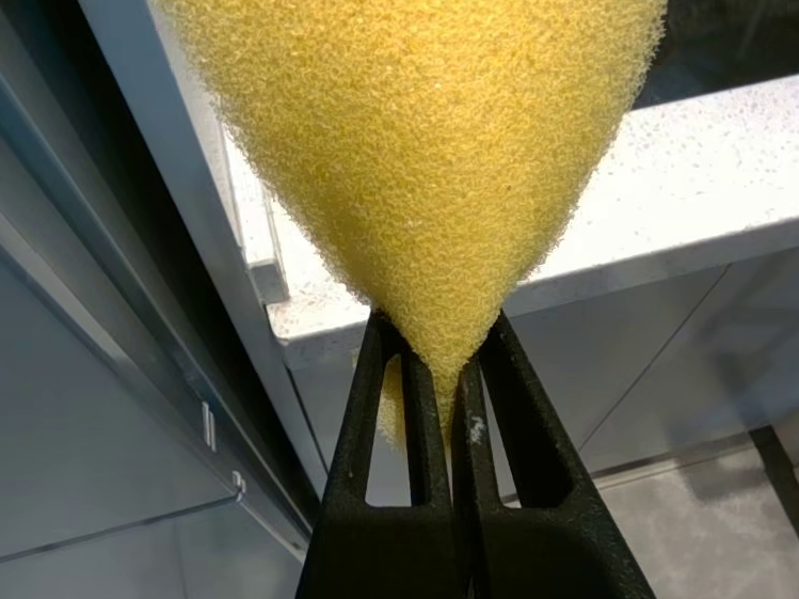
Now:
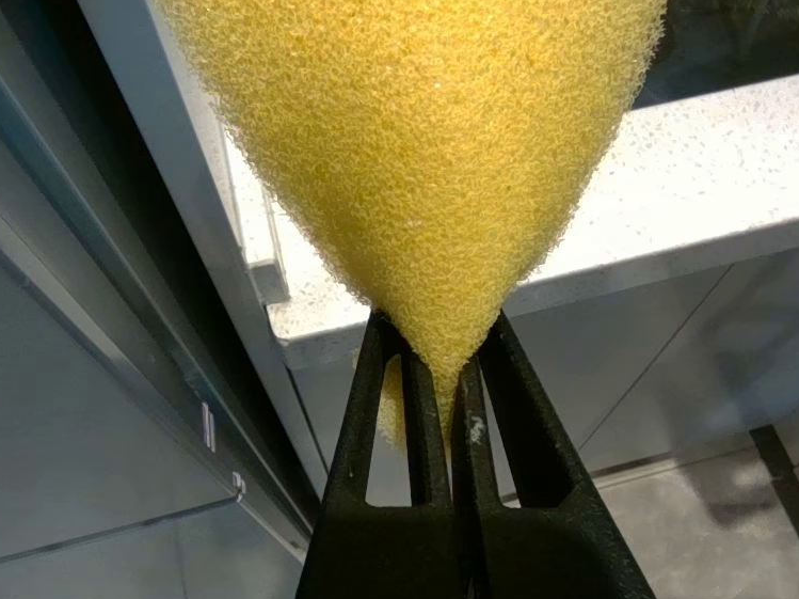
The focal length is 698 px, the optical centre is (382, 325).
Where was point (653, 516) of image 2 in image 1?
[652, 516]
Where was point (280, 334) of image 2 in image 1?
[279, 334]
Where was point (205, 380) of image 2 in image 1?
[205, 380]
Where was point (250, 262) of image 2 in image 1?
[249, 261]
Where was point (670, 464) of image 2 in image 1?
[669, 465]
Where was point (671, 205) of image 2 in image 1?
[669, 205]
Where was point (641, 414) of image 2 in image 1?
[640, 415]
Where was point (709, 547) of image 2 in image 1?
[709, 547]
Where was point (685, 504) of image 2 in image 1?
[684, 505]
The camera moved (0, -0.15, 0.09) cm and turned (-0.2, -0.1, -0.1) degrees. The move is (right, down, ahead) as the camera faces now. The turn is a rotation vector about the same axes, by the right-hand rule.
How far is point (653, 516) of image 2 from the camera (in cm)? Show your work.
Match in image 1: (652, 516)
Lens distortion: small
With the camera's turn undone = (652, 516) rotated by (0.2, 0.1, 0.1) degrees = (653, 514)
Parallax in y = 514 - 516 = -2 px, too small to triangulate
Depth by eye ≈ 108.4 cm
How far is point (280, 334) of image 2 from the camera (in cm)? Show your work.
Match in image 1: (279, 334)
Lens distortion: small
With the camera's turn undone = (279, 334) rotated by (0.2, 0.1, 0.1) degrees = (280, 331)
Parallax in y = 331 - 334 = -3 px, too small to triangulate
Depth by eye ≈ 35.2 cm
